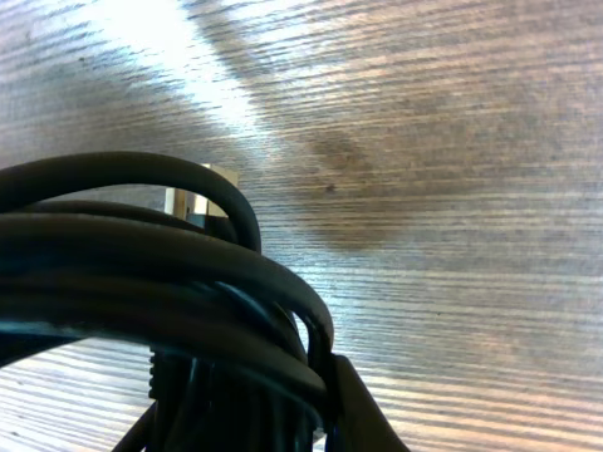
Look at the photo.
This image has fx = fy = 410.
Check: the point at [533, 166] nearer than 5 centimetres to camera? no
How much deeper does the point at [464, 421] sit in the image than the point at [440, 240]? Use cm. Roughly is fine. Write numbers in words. three centimetres
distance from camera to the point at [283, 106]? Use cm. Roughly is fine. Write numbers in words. twelve centimetres
